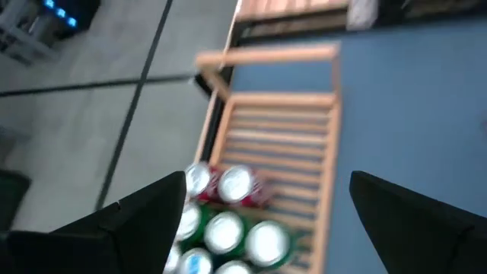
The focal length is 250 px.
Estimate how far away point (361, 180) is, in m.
0.098
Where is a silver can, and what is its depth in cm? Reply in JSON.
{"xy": [193, 256], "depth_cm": 34.6}
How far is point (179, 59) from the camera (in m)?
2.030
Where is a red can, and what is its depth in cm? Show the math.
Location: (244, 187)
Opposite edges: (242, 205), (248, 167)
Size in the image = √((248 - 242)² + (205 - 167)²) = 38 px
True size ≈ 5.9 cm
Depth = focal length × true size / size in the image = 250 × 5.9 / 38 = 38.8 cm
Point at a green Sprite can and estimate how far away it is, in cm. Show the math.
Location: (271, 240)
Opposite edges: (246, 245), (294, 245)
Size in the image = 294 - 246 = 48 px
True size ≈ 6.6 cm
Depth = focal length × true size / size in the image = 250 × 6.6 / 48 = 34.4 cm
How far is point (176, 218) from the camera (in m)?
0.095
